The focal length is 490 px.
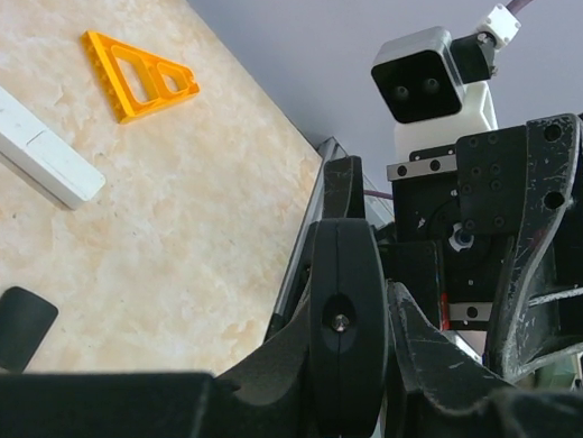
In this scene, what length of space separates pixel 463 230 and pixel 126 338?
312 millimetres

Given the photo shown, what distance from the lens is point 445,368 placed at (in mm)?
84

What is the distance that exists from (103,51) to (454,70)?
406 millimetres

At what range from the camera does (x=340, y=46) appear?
0.743 m

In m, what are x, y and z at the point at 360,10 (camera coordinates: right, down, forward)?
(0.101, -0.302, 0.700)

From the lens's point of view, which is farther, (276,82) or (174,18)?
(276,82)

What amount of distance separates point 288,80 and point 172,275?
43.0cm

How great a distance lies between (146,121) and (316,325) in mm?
507

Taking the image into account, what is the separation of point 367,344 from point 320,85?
0.752 meters

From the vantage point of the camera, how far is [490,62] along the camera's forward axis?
242 millimetres

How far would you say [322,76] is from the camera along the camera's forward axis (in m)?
0.784

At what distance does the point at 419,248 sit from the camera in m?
0.252

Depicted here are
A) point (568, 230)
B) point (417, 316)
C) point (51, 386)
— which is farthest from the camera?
point (568, 230)

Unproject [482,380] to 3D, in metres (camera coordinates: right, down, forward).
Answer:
(0.033, 0.028, 0.080)

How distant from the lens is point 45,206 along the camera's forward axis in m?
0.429

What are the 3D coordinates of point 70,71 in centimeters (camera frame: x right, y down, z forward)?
(-21.1, -14.2, 50.3)

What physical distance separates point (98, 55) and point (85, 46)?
20 mm

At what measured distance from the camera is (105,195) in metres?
0.474

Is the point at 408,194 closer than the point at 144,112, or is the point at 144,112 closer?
the point at 408,194

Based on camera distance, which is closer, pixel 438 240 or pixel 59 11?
pixel 438 240

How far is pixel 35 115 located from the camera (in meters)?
0.456

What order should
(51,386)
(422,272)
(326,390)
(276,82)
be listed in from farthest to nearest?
(276,82)
(422,272)
(326,390)
(51,386)

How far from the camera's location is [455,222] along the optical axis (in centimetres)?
25.2
